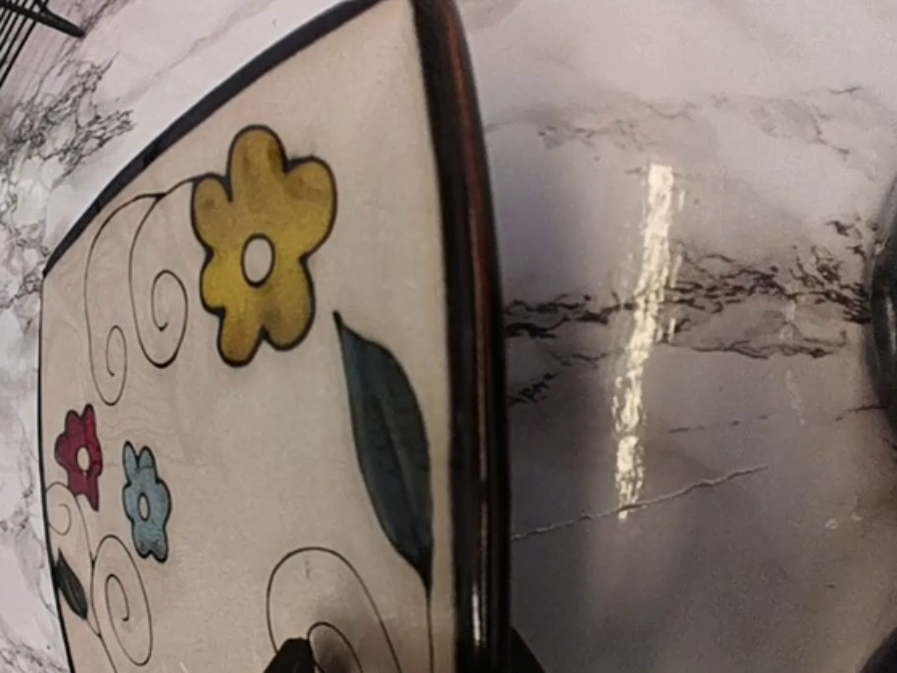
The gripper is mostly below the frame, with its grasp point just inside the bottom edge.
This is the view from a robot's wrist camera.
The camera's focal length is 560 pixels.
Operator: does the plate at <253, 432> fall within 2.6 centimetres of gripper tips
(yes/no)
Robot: No.
